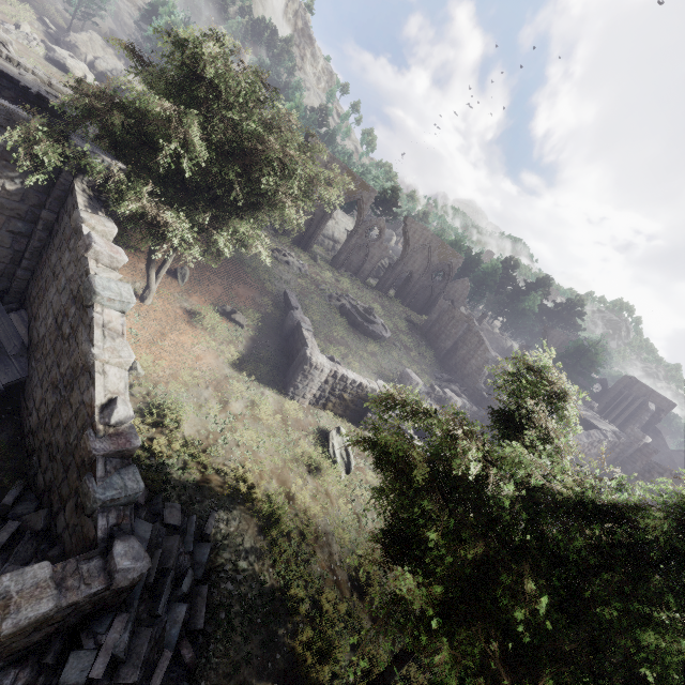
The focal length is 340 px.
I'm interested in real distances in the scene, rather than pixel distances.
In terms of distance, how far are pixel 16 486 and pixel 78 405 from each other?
9.16 feet

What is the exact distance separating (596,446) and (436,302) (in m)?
25.7

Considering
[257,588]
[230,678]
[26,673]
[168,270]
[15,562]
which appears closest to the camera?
[26,673]

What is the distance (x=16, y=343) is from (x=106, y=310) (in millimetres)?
4015

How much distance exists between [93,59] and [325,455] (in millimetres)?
53700

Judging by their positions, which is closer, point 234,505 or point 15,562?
point 15,562

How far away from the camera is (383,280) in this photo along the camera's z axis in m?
44.7

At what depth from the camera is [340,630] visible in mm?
9984

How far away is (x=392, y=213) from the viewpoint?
62.4 m

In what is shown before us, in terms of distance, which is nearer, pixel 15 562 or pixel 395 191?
pixel 15 562

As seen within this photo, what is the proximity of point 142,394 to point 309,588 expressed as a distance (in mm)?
8297

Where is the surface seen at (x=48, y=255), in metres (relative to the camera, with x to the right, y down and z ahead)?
(-8.17, -2.43, 9.52)

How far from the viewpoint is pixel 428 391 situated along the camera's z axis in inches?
1048

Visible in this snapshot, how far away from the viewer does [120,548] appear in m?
6.27

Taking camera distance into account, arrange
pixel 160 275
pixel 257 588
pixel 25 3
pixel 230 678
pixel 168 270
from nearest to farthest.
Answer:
pixel 230 678 → pixel 257 588 → pixel 160 275 → pixel 168 270 → pixel 25 3

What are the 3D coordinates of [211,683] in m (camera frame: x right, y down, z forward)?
(-2.82, 7.34, 7.38)

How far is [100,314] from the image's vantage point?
24.8 ft

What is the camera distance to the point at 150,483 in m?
9.79

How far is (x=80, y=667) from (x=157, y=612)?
54.6 inches

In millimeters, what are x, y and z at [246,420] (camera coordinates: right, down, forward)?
(-3918, 3174, 14008)

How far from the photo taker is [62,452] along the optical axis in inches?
291

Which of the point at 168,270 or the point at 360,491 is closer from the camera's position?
the point at 360,491

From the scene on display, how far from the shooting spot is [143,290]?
1495 cm
